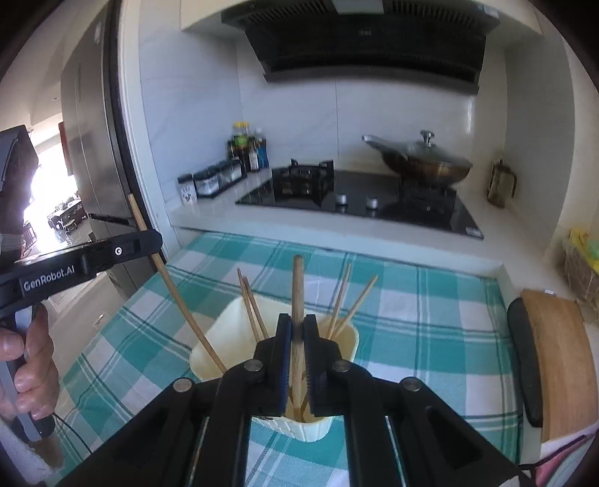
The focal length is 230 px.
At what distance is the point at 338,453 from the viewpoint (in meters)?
0.21

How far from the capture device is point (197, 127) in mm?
739

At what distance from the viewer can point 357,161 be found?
0.93 metres

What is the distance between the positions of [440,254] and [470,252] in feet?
0.27

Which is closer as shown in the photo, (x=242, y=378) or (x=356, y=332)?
(x=242, y=378)

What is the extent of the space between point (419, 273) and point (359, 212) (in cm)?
22.9

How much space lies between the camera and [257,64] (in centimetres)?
79.0

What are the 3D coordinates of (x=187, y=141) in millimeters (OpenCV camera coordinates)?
(-407, -445, 718)

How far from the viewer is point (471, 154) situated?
689mm

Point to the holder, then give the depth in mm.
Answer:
(221, 337), 253 mm

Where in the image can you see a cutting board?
[562, 360]

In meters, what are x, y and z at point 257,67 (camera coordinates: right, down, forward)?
(-0.179, -0.904, 0.798)

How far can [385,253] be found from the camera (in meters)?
0.50

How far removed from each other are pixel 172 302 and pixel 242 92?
1018 millimetres

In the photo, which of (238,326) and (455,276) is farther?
(455,276)

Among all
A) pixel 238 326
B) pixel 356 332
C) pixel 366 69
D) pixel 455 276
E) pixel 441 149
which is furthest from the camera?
pixel 366 69

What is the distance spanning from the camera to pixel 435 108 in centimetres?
65.5

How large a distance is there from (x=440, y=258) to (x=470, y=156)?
653 millimetres

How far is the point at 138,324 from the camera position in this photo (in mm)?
400
